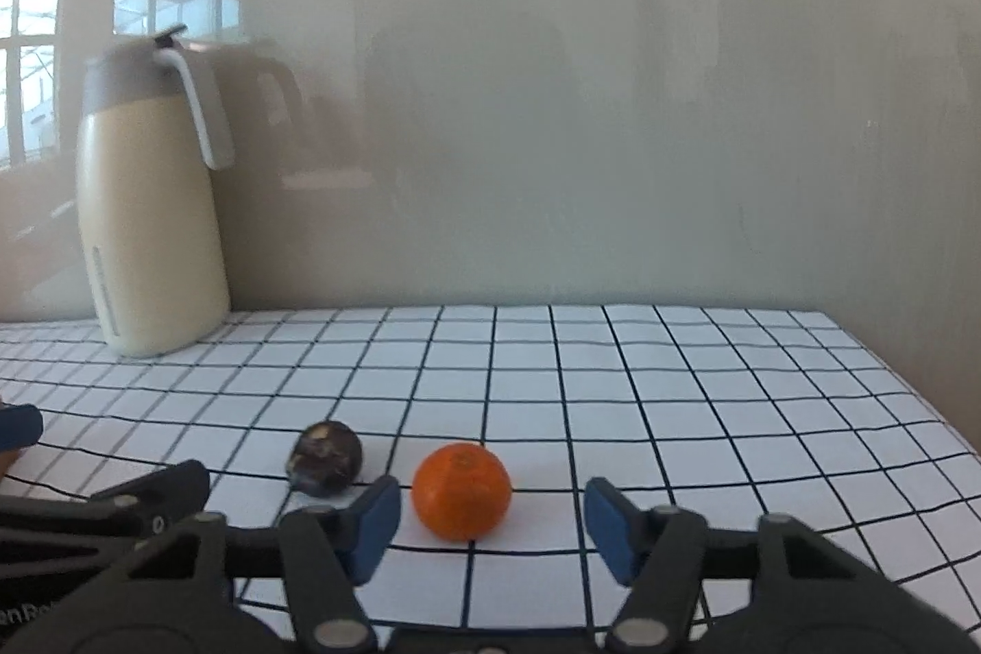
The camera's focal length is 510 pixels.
Across, is the orange seen at <462, 489> bigger than 30 mm? True or false? true
14 mm: is the dark round fruit seen at <325, 462> wider than that? True or false? true
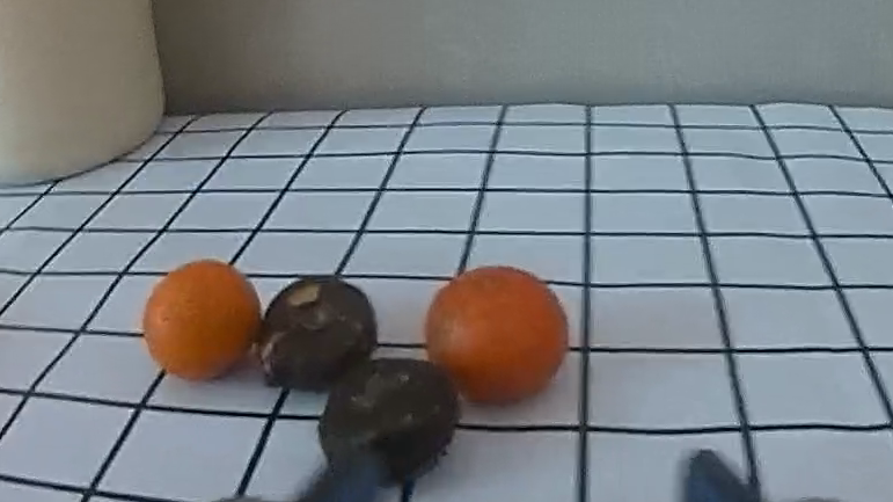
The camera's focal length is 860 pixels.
20 mm: is the orange fruit seen at <492, 325> wider than that? True or false? true
